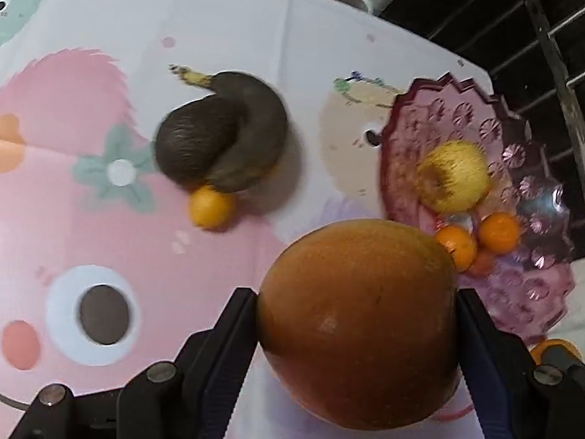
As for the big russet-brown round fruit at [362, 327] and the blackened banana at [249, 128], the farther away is the blackened banana.
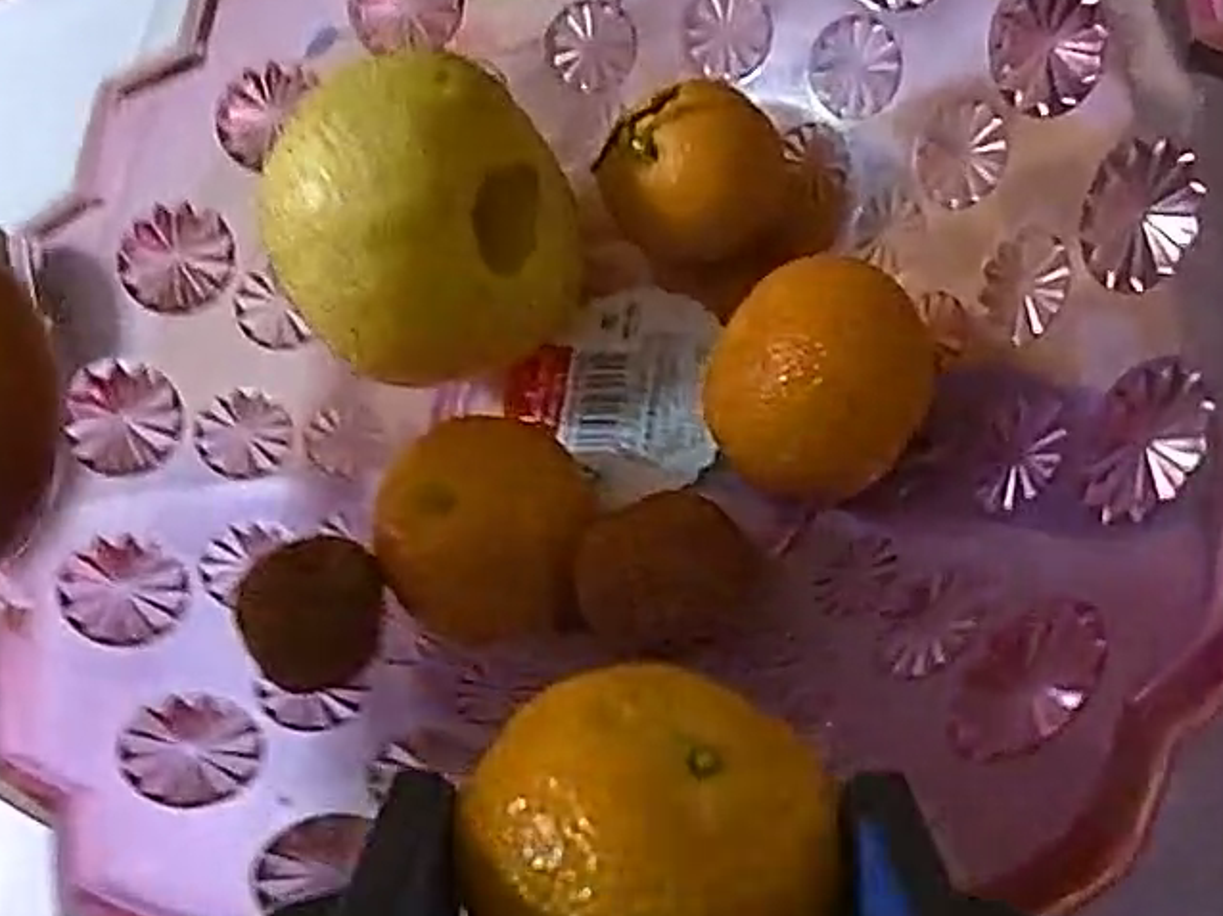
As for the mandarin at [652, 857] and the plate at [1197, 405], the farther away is the plate.
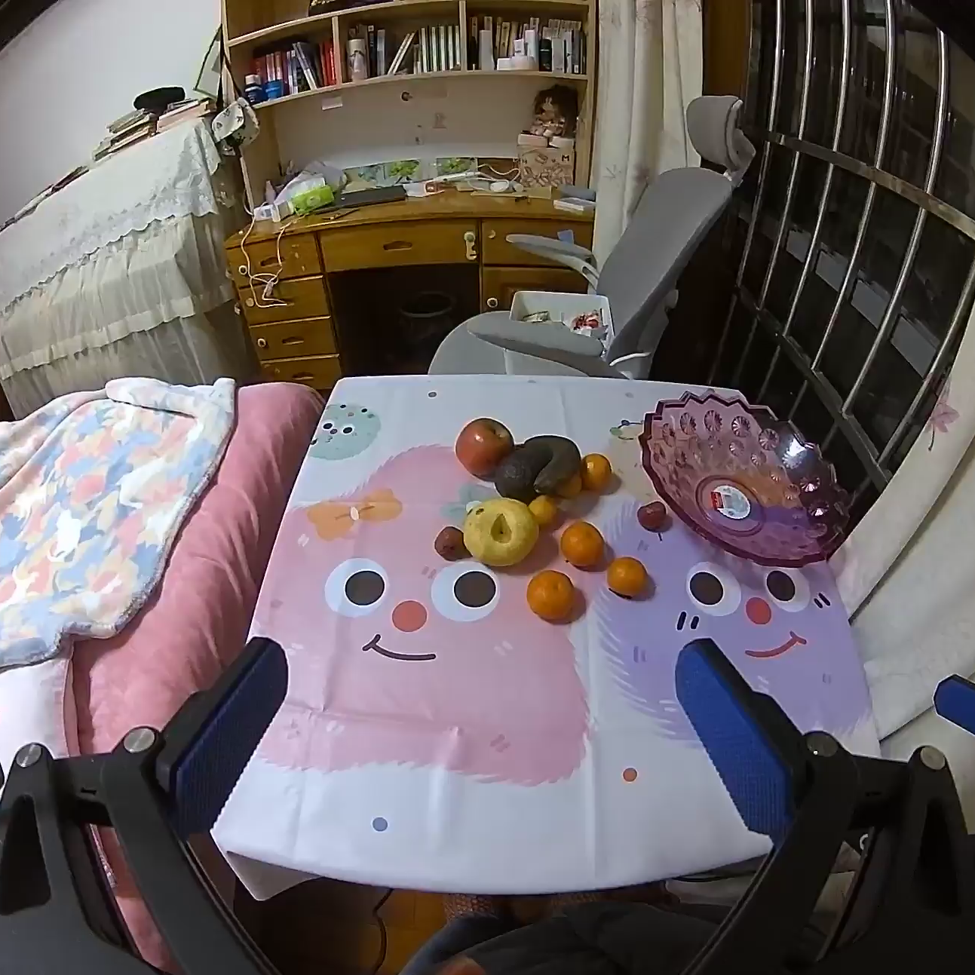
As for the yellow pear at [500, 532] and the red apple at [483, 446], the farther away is the red apple.
